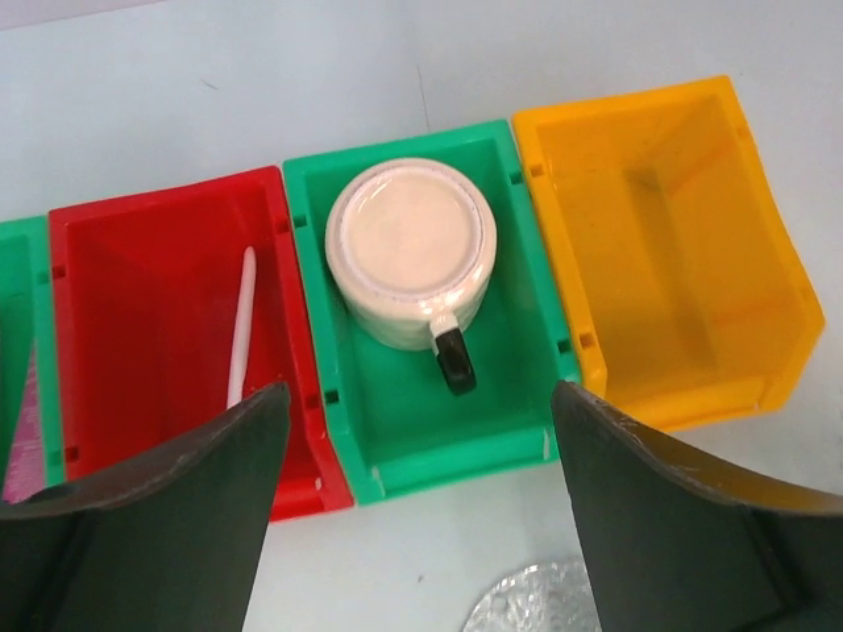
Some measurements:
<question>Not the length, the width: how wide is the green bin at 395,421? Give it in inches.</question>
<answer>4.8in</answer>
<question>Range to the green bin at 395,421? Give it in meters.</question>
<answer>0.316m</answer>
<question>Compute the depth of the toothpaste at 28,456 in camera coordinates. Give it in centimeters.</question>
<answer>27.5cm</answer>
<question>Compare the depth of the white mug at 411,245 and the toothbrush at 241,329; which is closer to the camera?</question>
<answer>the white mug</answer>
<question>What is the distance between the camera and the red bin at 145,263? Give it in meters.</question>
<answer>0.322m</answer>
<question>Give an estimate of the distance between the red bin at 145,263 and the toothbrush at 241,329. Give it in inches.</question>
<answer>3.2in</answer>
